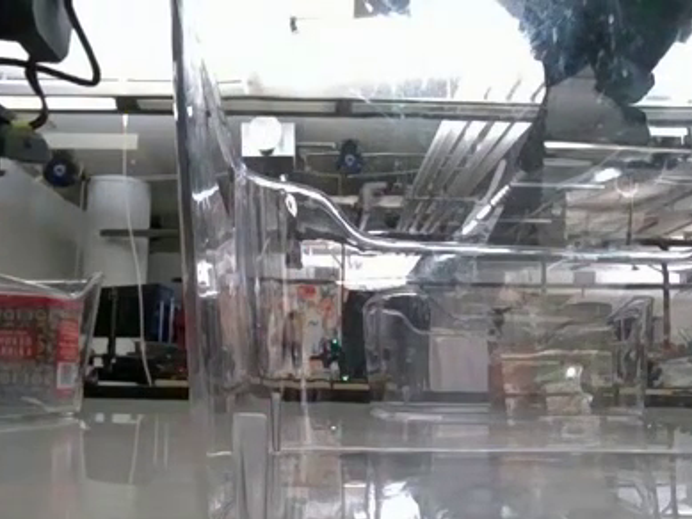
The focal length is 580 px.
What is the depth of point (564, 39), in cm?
45.7
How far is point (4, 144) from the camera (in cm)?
37.1
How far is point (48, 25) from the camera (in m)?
0.38
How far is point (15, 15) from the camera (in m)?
0.37
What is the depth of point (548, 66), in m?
0.43
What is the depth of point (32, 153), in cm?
39.6
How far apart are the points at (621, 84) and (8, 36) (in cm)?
43.3
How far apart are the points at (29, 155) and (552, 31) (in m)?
0.40
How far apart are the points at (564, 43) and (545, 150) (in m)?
0.10
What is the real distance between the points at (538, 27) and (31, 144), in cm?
38.8
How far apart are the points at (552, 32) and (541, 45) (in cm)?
2.1
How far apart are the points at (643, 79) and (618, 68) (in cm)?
3.0
